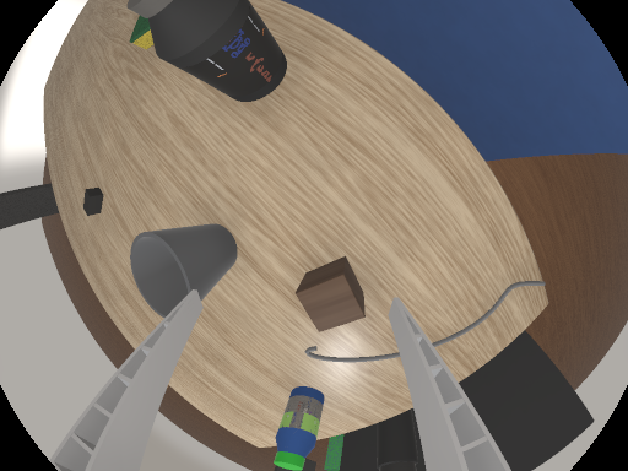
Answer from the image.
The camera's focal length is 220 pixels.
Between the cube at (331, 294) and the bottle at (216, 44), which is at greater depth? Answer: the cube
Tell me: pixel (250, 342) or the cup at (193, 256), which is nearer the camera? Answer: the cup at (193, 256)
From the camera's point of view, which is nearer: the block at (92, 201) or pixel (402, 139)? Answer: pixel (402, 139)
